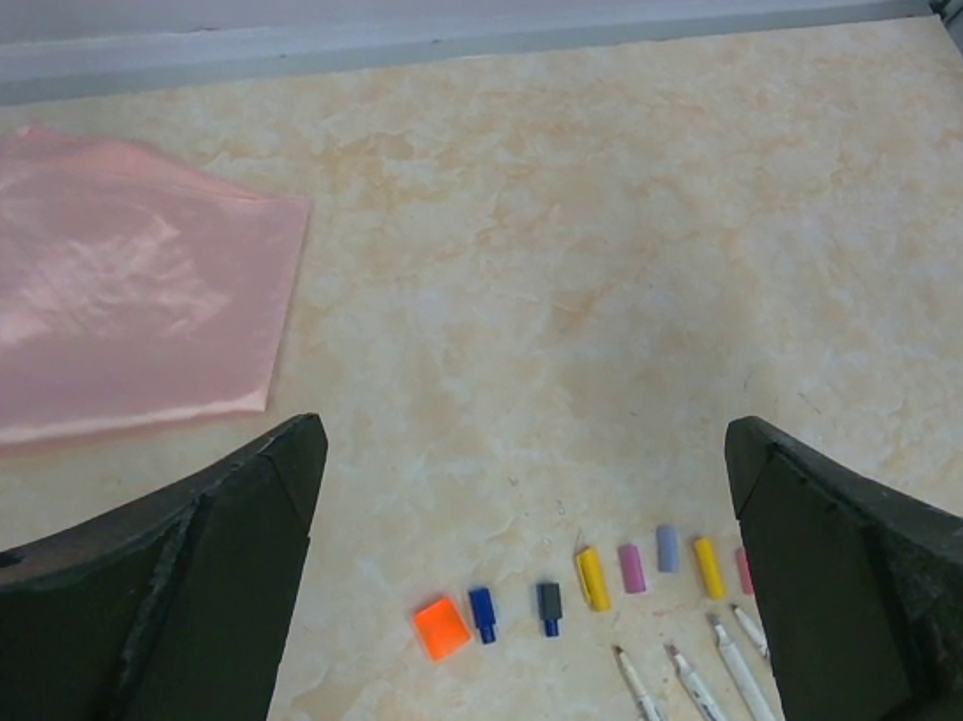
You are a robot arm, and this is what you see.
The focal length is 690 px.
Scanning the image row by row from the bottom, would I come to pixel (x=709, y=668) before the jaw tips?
Yes
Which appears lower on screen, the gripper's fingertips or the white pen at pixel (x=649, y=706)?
The white pen at pixel (x=649, y=706)
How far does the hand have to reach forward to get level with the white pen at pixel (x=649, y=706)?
~2.7cm
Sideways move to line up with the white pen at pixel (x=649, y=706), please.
Right: 8.0cm
